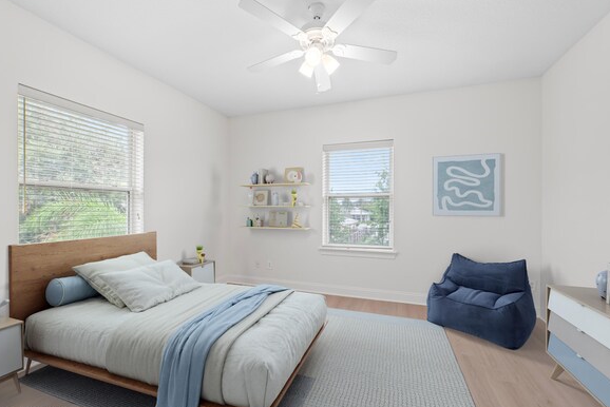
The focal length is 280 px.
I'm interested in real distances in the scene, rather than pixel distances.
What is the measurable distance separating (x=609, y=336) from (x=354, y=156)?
9.95 feet

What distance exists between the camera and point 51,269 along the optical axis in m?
2.31

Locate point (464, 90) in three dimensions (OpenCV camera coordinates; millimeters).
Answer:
(1959, -1382, 3423)

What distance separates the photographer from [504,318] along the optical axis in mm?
2403

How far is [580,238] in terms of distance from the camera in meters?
2.44

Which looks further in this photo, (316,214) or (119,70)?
(316,214)

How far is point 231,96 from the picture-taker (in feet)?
12.5

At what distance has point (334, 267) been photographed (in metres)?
3.99

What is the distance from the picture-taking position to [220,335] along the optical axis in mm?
1597

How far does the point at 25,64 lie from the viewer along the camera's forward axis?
7.34 ft

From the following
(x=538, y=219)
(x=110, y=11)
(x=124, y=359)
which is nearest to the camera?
(x=124, y=359)

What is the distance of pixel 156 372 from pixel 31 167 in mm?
1951

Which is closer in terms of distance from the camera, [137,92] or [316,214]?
[137,92]

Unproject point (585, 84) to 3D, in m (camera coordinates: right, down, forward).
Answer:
(2.43, -1.03, 2.40)

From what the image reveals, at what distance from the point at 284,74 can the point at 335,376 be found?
9.71ft

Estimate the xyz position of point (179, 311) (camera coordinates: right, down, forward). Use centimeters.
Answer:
(-90, 78, 204)

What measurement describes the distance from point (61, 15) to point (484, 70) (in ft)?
12.8

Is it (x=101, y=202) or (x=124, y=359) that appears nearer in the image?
(x=124, y=359)

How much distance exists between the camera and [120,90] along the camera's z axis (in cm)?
294

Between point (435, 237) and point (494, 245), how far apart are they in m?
0.65

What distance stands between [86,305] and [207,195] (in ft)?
7.14

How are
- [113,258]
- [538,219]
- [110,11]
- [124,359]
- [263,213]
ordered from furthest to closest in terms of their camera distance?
[263,213], [538,219], [113,258], [110,11], [124,359]

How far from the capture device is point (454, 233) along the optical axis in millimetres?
3454
